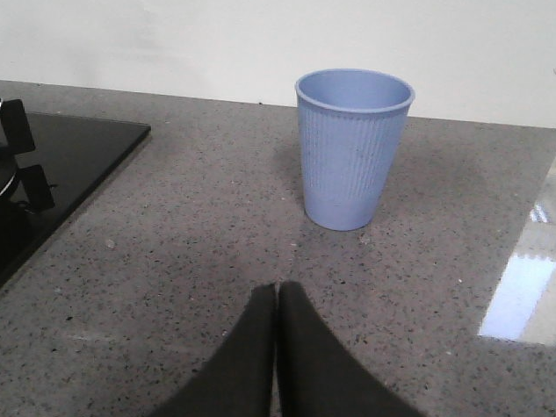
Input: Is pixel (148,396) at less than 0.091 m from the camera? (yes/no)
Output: No.
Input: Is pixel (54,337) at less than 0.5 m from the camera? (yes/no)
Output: Yes.
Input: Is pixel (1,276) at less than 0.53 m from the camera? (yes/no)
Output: Yes.
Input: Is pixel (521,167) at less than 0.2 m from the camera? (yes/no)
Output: No.
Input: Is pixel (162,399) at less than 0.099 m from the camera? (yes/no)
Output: No.
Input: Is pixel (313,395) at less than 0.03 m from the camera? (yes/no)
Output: No.
